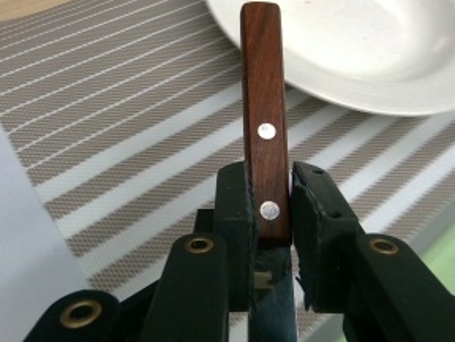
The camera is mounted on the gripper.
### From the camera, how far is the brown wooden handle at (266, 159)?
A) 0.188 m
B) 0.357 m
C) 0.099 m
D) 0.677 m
C

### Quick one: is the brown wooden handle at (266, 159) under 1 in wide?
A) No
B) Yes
B

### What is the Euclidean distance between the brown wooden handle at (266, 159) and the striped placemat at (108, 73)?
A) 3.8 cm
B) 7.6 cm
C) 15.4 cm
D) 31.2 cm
C

